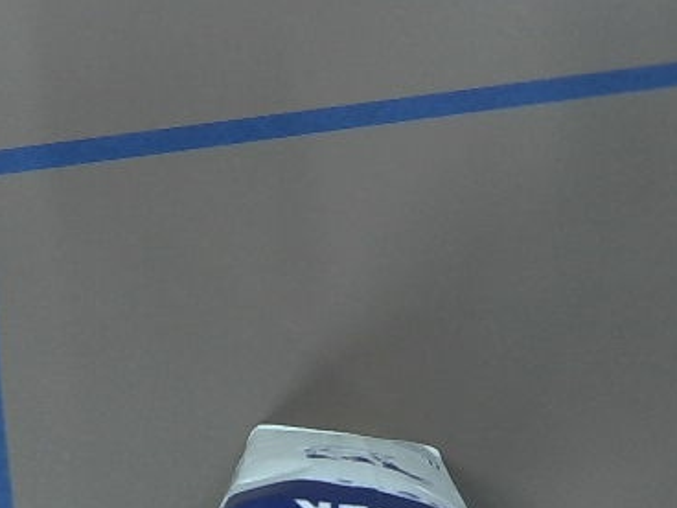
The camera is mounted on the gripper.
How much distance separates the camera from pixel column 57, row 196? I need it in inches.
13.7 inches

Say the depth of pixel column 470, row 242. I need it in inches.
13.8 inches

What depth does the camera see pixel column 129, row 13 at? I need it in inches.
13.8 inches

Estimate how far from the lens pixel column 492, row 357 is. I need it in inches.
13.7 inches

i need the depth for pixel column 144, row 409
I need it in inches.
13.5 inches

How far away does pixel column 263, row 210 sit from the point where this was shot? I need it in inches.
13.7 inches

